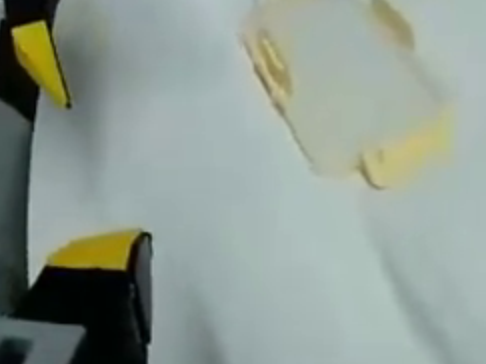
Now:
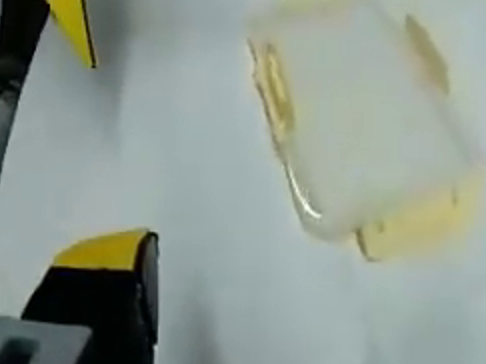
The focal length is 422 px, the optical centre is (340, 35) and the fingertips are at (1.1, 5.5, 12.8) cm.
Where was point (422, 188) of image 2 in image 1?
[405, 127]
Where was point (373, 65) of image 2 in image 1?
[349, 38]
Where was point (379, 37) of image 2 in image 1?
[351, 15]
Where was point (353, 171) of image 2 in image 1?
[346, 121]
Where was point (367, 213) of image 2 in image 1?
[363, 151]
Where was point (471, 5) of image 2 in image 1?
out of view
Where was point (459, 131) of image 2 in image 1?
[428, 78]
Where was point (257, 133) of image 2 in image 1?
[259, 104]
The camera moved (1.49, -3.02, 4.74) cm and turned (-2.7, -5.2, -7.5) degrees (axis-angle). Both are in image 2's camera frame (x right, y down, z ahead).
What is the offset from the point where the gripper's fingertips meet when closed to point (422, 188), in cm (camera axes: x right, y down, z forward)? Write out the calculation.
In image 1: (405, 127)
Lens distortion: too large to triangulate
Estimated depth ≈ 21.8 cm
Right of the camera ≈ 4.5 cm
Down from the camera ≈ 8.4 cm
From the fingertips = (right, down, depth) − fingertips = (4.5, 8.4, 21.8) − (1.1, 5.5, 12.8) = (3.4, 2.9, 9.0) cm
Would closing now pinch that exact spot? no
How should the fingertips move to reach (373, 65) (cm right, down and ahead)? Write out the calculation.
In image 1: (349, 38)
Lens distortion: small
Without the rotation = (349, 38) rotated by (2.7, 5.2, 7.5) degrees = (388, 22)
Disparity in y = 22 − 65 = -43 px
Pixels from centre = 22 − 35 = -13 px
Depth = (focal length × move down − pixels from centre × move ahead) ÷ disparity = (422 × (-3.02) − (-13) × 4.74) ÷ (-43) = (-1274.44 − (-61.62)) ÷ (-43) = -1212.82 ÷ (-43) = 28.2 cm
Right of the camera = (x − centre x) × depth ÷ focal length = (373 − 340) × 28.2 ÷ 422 = 2.2 cm
Down from the camera = (y − centre y) × depth ÷ focal length = (65 − 35) × 28.2 ÷ 422 = 2.0 cm
From the fingertips = (right, down, depth) − fingertips = (2.2, 2.0, 28.2) − (1.1, 5.5, 12.8) = (1.1, -3.5, 15.4) cm
Would closing now pinch that exact spot? no
